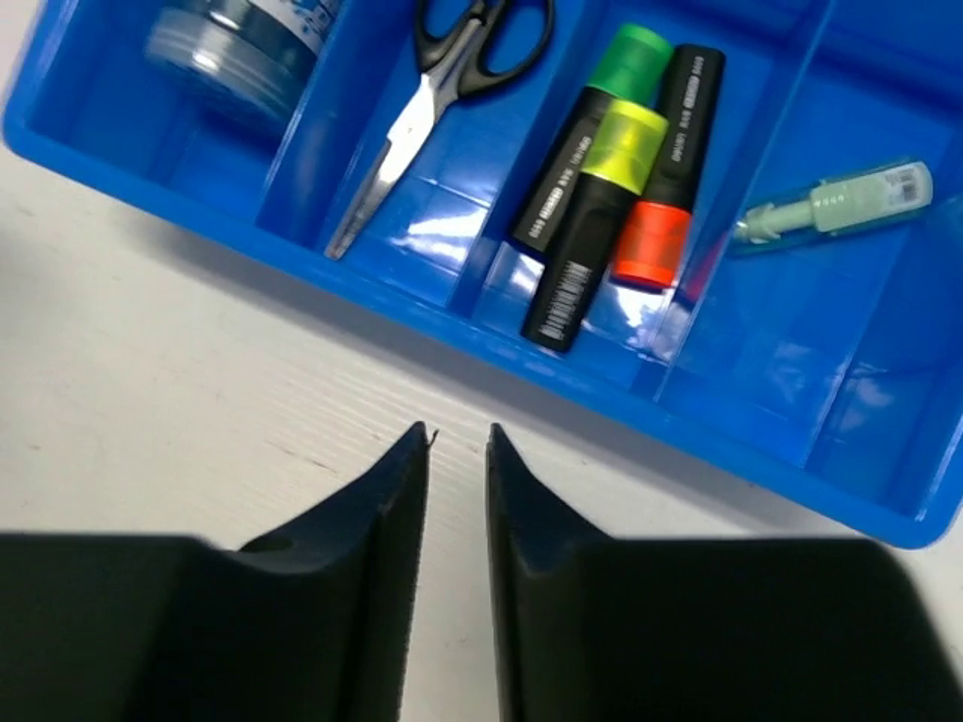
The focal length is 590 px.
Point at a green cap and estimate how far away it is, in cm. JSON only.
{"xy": [637, 59], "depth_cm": 24.9}
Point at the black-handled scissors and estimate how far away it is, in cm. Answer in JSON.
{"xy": [453, 60], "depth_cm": 26.7}
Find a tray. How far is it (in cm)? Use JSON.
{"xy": [804, 369], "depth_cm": 25.7}
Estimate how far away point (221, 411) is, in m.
0.286
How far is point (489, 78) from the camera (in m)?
0.265
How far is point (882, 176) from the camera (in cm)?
24.1
